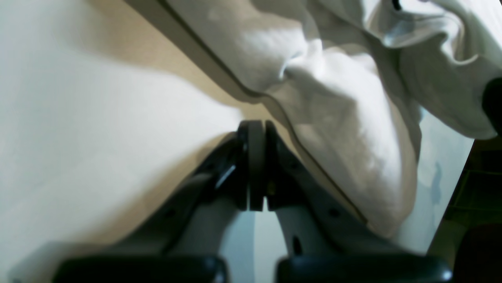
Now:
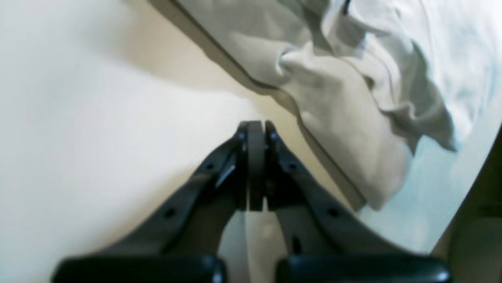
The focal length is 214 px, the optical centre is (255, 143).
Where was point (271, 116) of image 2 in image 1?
hidden
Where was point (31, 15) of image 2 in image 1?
out of view
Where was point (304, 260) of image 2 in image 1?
on the gripper
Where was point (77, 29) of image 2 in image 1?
out of view
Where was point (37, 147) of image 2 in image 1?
out of view
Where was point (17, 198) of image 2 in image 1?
out of view
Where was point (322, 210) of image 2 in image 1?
on the gripper
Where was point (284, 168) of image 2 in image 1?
on the gripper
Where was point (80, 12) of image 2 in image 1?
out of view
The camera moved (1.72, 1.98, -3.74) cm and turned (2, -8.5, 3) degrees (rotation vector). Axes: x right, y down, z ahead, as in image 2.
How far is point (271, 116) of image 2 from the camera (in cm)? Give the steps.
Match in image 1: hidden, so can't triangulate
Estimated depth ≈ 15.6 cm
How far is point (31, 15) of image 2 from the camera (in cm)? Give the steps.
Match in image 1: out of view, so can't triangulate
Estimated depth ≈ 11.3 cm
